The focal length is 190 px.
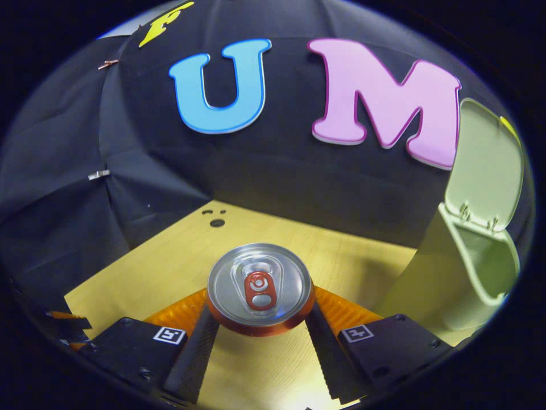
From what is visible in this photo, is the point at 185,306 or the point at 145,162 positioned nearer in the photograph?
the point at 185,306

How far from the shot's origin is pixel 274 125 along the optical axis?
395 mm

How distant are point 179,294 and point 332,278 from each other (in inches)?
14.29

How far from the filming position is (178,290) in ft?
1.118

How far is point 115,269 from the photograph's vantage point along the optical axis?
336mm

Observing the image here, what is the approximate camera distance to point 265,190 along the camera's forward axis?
1.847 ft

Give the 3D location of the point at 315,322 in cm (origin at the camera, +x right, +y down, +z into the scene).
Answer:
(2.6, 7.6, 8.3)

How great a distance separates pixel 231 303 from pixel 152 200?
830 mm

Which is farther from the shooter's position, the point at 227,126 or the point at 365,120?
the point at 227,126

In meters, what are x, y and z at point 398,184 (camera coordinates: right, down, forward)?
(0.297, -0.058, 0.357)

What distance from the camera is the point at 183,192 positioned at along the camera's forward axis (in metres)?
0.720

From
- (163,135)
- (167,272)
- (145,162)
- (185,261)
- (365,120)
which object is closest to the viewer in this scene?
(365,120)

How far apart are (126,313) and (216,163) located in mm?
554

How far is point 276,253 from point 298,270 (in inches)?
0.63

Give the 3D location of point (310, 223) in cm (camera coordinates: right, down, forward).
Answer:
(12.1, 6.7, 58.4)

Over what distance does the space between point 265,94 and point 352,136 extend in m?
0.217

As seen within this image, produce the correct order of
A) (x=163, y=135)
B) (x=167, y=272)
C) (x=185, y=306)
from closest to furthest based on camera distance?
(x=185, y=306) < (x=167, y=272) < (x=163, y=135)

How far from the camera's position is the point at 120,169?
22.37 inches

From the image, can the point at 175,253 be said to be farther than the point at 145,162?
No

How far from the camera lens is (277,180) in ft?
1.682

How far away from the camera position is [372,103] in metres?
0.272

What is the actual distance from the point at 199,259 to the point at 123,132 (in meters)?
0.661

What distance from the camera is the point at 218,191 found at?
26.50 inches
